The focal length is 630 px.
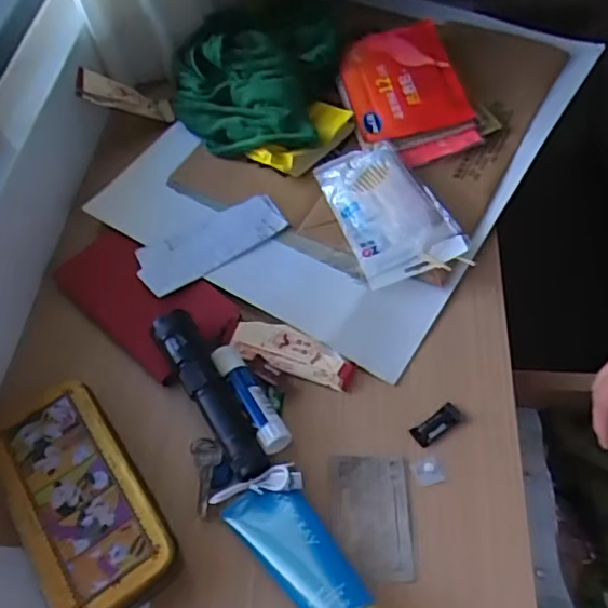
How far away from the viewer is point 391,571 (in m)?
0.456

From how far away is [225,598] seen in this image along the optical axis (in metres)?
0.452

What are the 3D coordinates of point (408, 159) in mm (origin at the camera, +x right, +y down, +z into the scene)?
(107, -149, 645)

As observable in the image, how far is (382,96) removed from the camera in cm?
66.9

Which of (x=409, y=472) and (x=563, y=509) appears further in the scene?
(x=563, y=509)

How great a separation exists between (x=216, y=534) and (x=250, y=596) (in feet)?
0.164

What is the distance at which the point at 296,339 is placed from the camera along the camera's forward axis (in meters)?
0.553

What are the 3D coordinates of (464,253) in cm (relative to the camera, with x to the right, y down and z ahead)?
(14.4, -4.6, 56.8)

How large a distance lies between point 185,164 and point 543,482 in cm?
47.1

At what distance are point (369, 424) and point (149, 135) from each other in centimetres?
43.7

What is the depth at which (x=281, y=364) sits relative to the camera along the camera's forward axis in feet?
1.792

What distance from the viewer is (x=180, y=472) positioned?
50.7cm

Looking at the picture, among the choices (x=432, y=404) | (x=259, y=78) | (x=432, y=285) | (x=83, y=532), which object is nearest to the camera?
(x=83, y=532)

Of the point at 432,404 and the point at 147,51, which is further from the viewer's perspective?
the point at 147,51

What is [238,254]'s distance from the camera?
0.598m

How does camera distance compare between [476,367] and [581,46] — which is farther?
[581,46]

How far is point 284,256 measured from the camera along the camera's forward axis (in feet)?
1.976

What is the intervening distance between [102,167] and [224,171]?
17.2 centimetres

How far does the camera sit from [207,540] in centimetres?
47.5

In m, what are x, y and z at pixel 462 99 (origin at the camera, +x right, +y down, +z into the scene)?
(0.170, -0.219, 0.671)

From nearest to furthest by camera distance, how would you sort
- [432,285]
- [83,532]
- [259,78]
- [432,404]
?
1. [83,532]
2. [432,404]
3. [432,285]
4. [259,78]

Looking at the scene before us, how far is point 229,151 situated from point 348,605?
0.454 metres

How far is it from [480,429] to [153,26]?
1.794 ft
